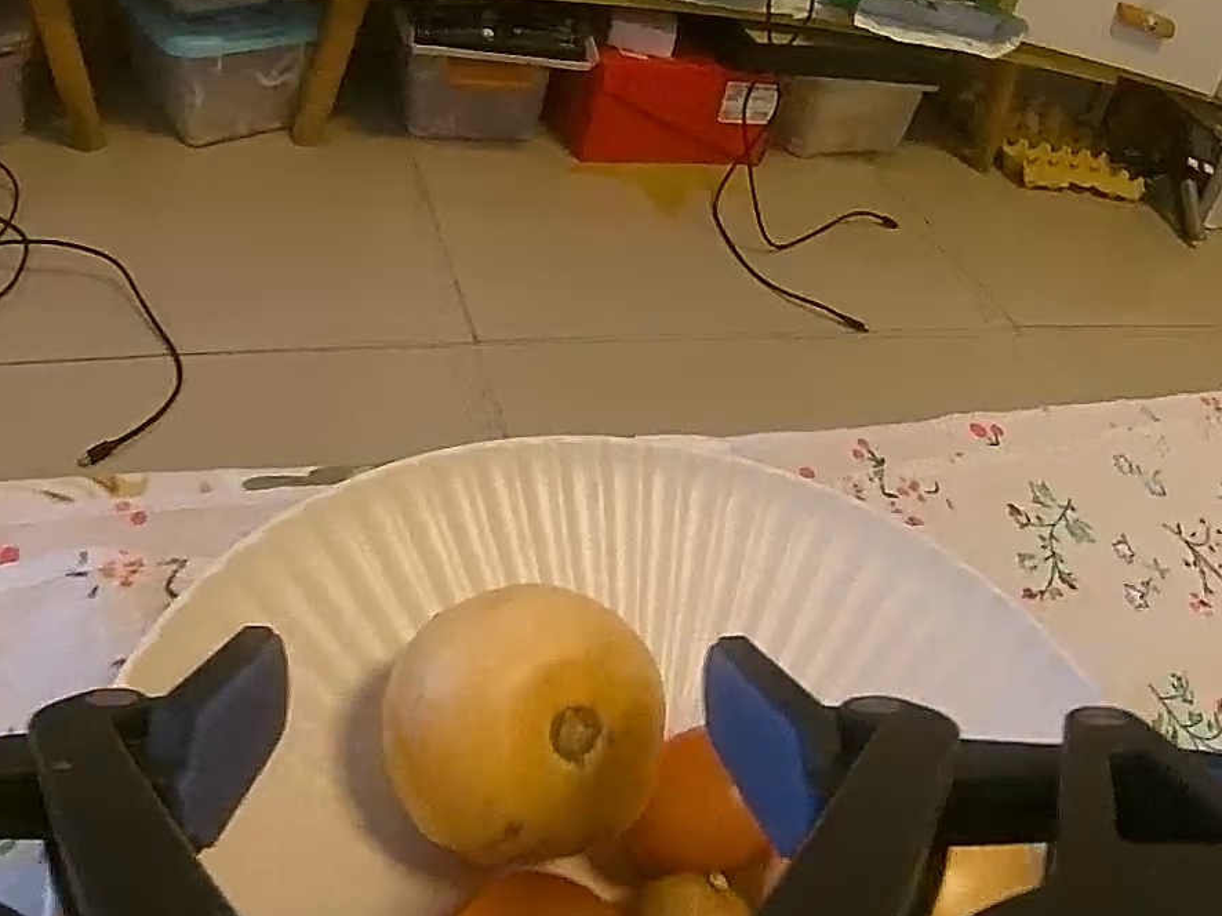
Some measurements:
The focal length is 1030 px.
Before I pick it up, is the large yellow fruit at (523,709) wider than 8 centimeters? Write 1 for yes and 0 for no.
0
Which of the large yellow fruit at (523,709) and the white plate at (691,541) is at the greater distance from the camera?
white plate
